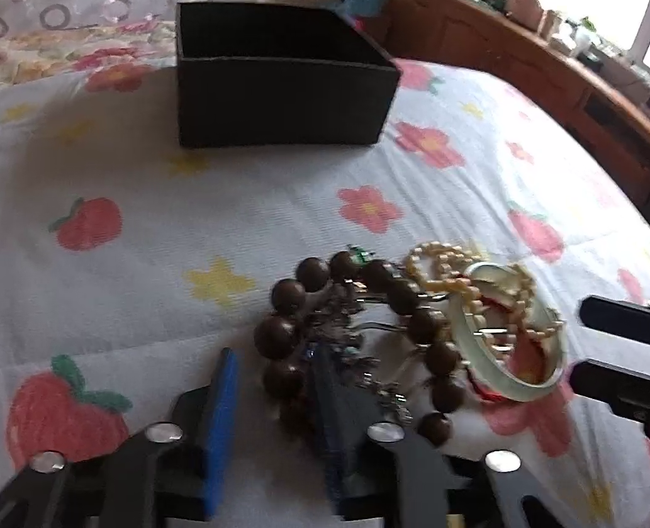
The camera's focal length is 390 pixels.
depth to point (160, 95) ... 9.2 inches
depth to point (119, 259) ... 5.8 inches
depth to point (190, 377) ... 5.0 inches
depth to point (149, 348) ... 5.1 inches
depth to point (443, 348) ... 5.2 inches
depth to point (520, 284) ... 6.9 inches
